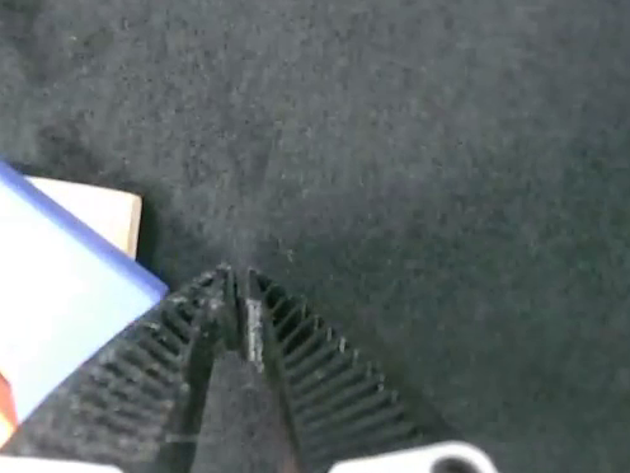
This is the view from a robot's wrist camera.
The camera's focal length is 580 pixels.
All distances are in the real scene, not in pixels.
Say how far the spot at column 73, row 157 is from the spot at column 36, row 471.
Just about 7.2 centimetres.
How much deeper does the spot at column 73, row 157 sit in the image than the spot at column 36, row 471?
5.0 centimetres more distance.
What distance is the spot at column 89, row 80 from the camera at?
Depth: 12.3 centimetres.
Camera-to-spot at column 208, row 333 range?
11.4 centimetres.
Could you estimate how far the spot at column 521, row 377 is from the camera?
14.4 centimetres from the camera.
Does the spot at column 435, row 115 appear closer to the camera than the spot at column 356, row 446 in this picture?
No.
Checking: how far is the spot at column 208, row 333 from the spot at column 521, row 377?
They're about 7.8 centimetres apart.
